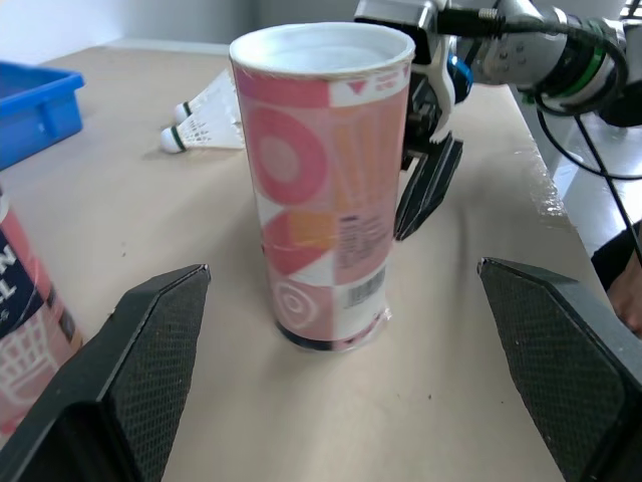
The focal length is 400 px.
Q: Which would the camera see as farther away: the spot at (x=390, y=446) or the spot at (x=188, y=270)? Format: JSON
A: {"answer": "spot at (x=390, y=446)"}
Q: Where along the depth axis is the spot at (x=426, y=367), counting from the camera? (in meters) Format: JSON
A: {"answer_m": 0.197}
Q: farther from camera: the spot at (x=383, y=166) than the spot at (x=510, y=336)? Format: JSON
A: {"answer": true}
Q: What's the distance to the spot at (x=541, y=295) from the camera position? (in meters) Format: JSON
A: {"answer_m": 0.076}
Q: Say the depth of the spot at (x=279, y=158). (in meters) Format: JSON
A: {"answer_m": 0.143}
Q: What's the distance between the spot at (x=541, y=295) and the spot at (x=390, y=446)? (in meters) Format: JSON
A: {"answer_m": 0.117}
